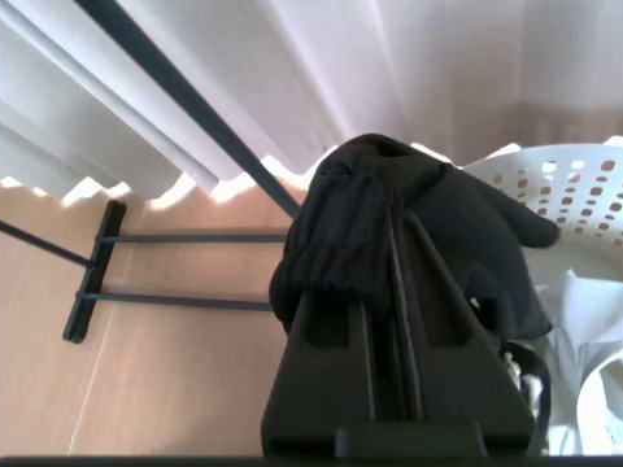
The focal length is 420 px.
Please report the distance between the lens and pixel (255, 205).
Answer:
About 109.9cm.
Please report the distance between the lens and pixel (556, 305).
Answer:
About 52.1cm.
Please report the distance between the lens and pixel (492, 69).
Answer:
About 64.6cm.
